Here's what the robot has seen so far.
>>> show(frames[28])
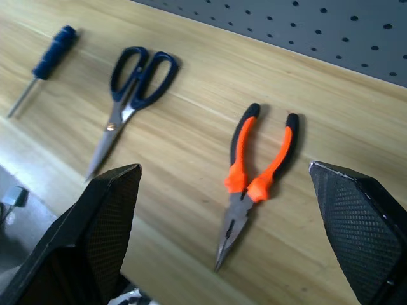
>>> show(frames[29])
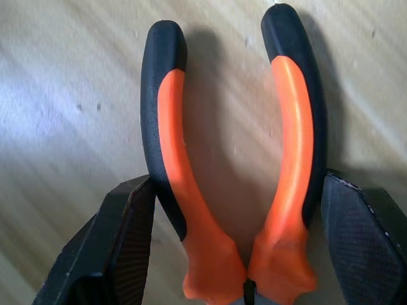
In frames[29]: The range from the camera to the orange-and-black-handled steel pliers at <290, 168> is 9.4 cm.
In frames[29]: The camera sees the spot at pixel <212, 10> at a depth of 10.9 cm.
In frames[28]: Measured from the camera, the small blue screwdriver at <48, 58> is 34.6 cm away.
